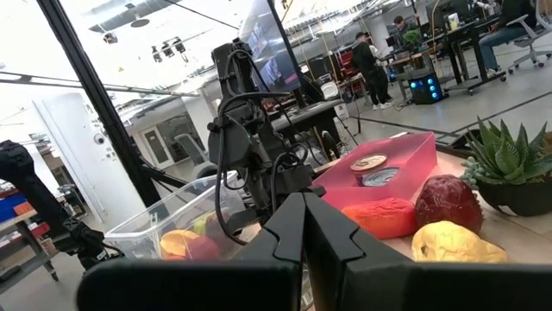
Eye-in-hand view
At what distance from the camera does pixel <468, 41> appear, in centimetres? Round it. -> 372
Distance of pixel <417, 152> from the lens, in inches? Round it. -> 22
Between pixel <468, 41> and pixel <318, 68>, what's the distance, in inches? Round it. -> 85
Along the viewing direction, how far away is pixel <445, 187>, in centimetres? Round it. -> 35
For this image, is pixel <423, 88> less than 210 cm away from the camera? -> no
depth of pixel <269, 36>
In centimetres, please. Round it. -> 112
